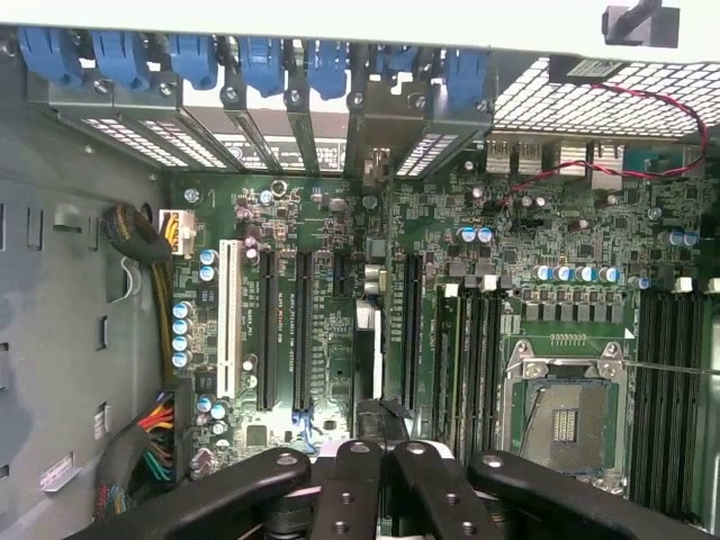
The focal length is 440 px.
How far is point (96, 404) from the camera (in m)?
0.188
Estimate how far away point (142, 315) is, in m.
0.228
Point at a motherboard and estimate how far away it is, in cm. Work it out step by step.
Location: (491, 353)
Opposite edges: (174, 311), (646, 329)
Size in the image = sqrt((646 - 174)**2 + (329 - 311)**2) = 472 px
Real size ~ 27.5 cm
Distance from the camera = focal length * real size / size in the image = 440 * 27.5 / 472 = 25.6 cm
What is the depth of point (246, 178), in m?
0.250
